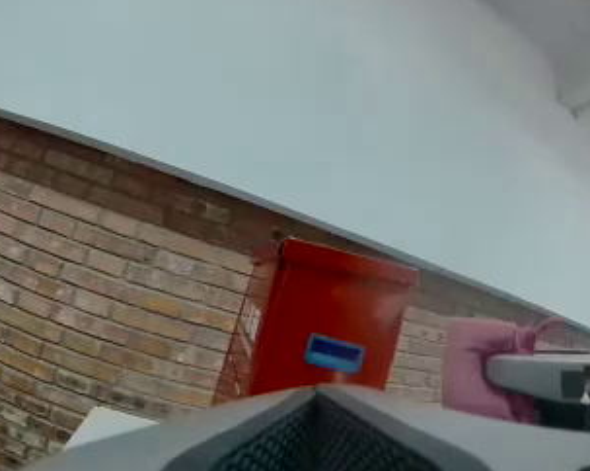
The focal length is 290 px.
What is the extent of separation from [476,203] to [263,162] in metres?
0.799

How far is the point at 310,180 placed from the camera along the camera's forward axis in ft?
2.664

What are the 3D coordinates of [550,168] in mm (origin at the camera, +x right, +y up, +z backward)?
(1304, 354, -1190)

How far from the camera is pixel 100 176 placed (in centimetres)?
77.9

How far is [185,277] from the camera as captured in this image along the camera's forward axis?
816 mm

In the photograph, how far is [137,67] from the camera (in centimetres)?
70.6

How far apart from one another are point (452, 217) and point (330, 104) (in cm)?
57.0

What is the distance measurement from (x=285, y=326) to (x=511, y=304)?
4.451 ft

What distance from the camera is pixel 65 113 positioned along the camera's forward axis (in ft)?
2.108

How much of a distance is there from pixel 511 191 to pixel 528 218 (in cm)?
16.9

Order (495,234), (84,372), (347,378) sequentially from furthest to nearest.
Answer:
1. (495,234)
2. (84,372)
3. (347,378)

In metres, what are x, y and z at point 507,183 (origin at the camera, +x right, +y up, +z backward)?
(0.896, 0.224, -1.064)

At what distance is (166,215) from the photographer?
0.822 meters

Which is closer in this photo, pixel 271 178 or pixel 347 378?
pixel 347 378

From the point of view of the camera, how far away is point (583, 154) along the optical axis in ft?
4.442

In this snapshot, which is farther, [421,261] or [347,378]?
[421,261]

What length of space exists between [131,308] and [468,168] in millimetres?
1230

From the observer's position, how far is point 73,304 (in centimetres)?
71.3

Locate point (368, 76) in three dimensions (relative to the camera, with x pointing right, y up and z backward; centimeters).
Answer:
(24.5, 54.0, -90.7)

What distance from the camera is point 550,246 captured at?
44.60 inches

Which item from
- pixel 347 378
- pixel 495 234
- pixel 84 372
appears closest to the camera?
pixel 347 378

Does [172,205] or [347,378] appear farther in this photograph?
[172,205]

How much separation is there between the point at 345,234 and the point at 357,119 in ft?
1.210
